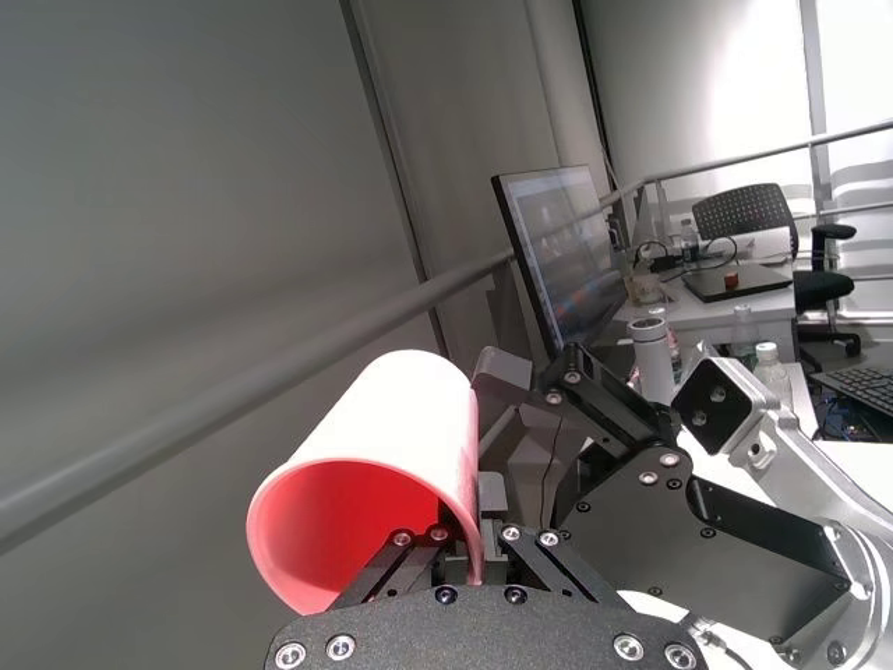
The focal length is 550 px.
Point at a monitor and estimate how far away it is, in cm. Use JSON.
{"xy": [556, 224], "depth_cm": 111.5}
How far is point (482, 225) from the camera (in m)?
1.68
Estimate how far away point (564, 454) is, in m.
1.11
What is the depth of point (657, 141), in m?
3.11
